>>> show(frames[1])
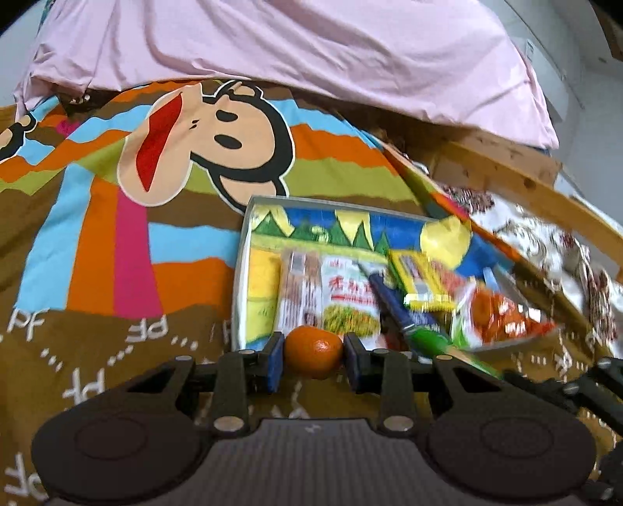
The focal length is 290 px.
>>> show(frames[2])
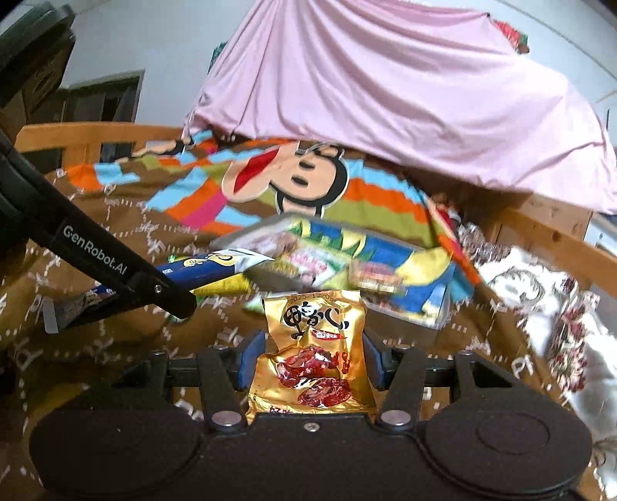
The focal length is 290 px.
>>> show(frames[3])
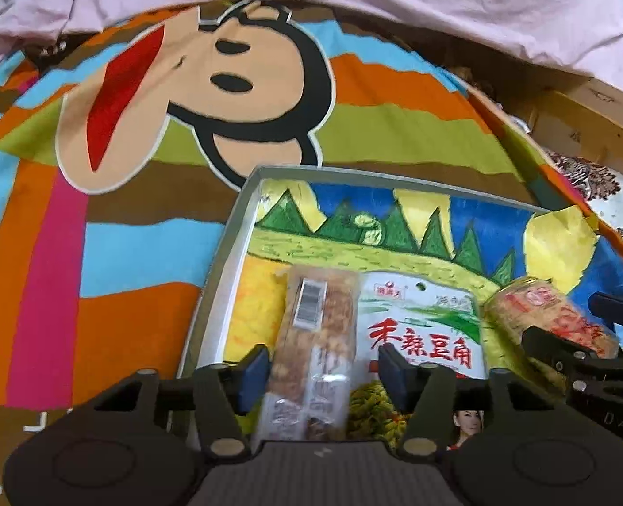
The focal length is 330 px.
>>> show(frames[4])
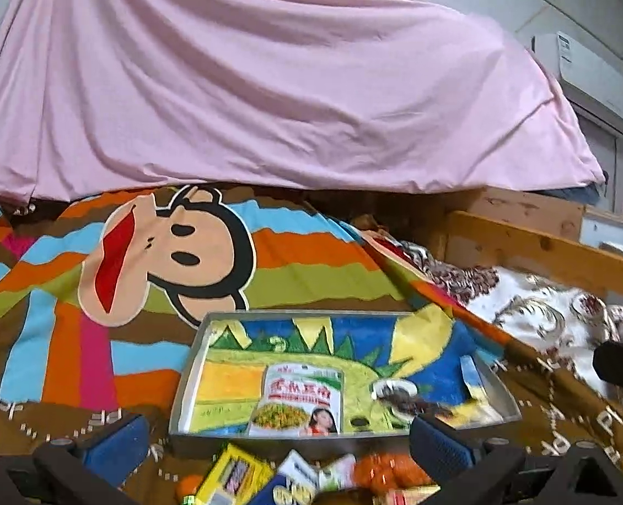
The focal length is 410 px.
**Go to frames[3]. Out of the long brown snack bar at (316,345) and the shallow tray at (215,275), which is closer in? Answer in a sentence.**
Looking at the long brown snack bar at (316,345) and the shallow tray at (215,275), the camera sits closer to the long brown snack bar.

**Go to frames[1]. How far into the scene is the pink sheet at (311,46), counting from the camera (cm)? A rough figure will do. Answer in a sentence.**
The depth of the pink sheet at (311,46) is 51 cm.

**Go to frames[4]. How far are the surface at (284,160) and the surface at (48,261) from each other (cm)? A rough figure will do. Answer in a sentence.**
The actual distance between the surface at (284,160) and the surface at (48,261) is close to 49 cm.

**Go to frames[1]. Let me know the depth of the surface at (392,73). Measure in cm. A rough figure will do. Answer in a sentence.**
The surface at (392,73) lies at roughly 55 cm from the camera.

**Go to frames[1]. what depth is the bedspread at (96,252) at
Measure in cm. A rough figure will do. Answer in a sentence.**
The z-distance from the camera to the bedspread at (96,252) is 20 cm.

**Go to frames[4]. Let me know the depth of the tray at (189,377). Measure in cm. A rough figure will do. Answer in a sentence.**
The distance from the camera to the tray at (189,377) is 42 cm.

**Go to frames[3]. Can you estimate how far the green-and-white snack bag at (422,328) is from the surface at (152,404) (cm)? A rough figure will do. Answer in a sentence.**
Going straight from the surface at (152,404) to the green-and-white snack bag at (422,328) covers 16 cm.

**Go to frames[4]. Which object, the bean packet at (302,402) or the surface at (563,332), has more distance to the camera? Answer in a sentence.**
Of the bean packet at (302,402) and the surface at (563,332), the one sitting further away is the surface at (563,332).

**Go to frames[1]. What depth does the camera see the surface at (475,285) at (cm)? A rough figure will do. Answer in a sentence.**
The depth at the surface at (475,285) is 28 cm.

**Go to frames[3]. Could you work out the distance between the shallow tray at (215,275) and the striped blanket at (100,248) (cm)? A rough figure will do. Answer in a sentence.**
The actual distance between the shallow tray at (215,275) and the striped blanket at (100,248) is close to 9 cm.

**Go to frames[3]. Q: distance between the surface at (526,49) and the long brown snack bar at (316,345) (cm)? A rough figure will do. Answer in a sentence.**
Measured in 3D, the distance from the surface at (526,49) to the long brown snack bar at (316,345) is 61 cm.

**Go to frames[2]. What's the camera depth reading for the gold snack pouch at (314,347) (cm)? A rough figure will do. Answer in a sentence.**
Measured from the camera, the gold snack pouch at (314,347) is 13 cm away.

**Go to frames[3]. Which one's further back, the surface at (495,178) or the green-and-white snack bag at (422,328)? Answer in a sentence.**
Seen from the camera, of the surface at (495,178) and the green-and-white snack bag at (422,328) the further one is the surface at (495,178).

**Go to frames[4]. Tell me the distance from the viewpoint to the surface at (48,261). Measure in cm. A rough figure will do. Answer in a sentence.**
The surface at (48,261) sits 54 cm from the camera.

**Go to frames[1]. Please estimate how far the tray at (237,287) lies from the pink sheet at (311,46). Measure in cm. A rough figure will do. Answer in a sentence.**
The vector from the tray at (237,287) to the pink sheet at (311,46) has a length of 58 cm.

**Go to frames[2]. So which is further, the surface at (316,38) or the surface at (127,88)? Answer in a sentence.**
From the camera's viewpoint, the farther of the surface at (316,38) and the surface at (127,88) is the surface at (127,88).

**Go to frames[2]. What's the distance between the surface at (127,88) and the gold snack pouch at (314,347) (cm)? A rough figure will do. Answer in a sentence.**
The surface at (127,88) and the gold snack pouch at (314,347) are 188 cm apart.

